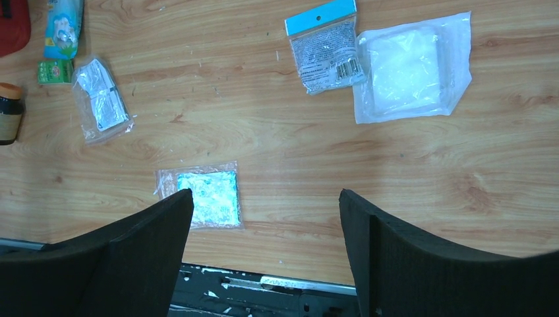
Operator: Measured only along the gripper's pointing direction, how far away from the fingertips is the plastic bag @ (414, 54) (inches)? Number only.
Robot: 6.6
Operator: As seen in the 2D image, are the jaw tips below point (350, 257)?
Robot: no
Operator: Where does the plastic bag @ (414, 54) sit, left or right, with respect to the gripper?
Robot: right
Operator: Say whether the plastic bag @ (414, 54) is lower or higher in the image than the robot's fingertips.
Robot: higher
